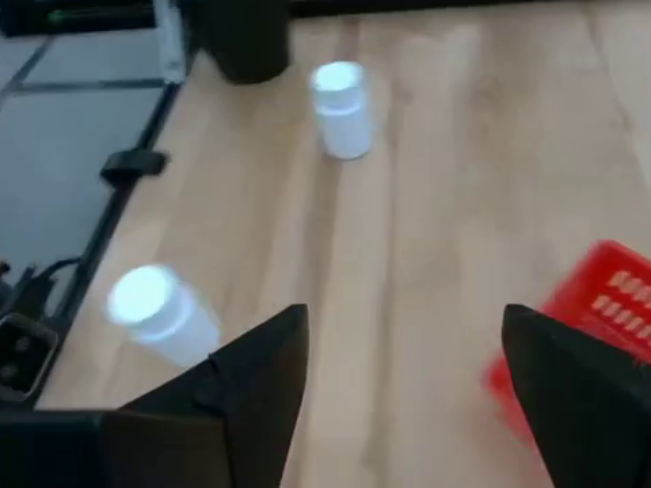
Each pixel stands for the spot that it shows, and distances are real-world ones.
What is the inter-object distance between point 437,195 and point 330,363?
5.93 inches

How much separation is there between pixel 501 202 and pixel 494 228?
25mm

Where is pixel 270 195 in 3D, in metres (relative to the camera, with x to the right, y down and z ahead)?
(-0.044, -0.039, 0.361)

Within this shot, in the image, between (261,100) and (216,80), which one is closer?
(261,100)

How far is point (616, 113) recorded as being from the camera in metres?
0.345

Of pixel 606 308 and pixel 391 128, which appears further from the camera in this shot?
pixel 391 128

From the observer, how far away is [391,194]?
1.116 ft

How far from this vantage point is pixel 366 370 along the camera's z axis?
10.56 inches

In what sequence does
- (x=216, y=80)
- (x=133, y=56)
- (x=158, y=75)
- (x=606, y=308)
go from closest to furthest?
(x=606, y=308) → (x=216, y=80) → (x=158, y=75) → (x=133, y=56)

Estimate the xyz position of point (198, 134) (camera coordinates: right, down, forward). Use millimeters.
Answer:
(-117, -102, 418)

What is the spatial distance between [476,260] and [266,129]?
226 millimetres

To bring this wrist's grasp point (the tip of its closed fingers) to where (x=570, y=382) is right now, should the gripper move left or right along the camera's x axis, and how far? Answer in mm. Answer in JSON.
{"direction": "right", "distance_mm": 24}

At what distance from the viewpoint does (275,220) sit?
0.346 metres

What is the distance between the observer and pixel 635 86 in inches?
14.09

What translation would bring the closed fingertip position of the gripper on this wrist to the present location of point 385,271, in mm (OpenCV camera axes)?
(23, 0, 195)

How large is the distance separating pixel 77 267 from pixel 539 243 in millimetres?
344

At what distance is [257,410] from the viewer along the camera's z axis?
0.232ft

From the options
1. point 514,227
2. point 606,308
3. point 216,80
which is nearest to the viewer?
point 606,308

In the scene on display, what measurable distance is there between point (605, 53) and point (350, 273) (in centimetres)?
32.4

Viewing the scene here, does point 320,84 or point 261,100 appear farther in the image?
point 261,100

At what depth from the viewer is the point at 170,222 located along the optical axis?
363mm

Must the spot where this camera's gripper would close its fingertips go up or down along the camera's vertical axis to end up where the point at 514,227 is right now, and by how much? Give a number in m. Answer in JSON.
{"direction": "up", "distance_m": 0.031}

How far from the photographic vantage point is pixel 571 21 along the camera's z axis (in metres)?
0.421

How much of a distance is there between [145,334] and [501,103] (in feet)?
1.090

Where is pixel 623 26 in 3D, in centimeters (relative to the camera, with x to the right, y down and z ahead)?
(29.1, -21.3, 40.2)

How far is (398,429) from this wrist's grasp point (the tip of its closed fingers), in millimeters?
165

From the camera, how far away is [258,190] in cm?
36.6
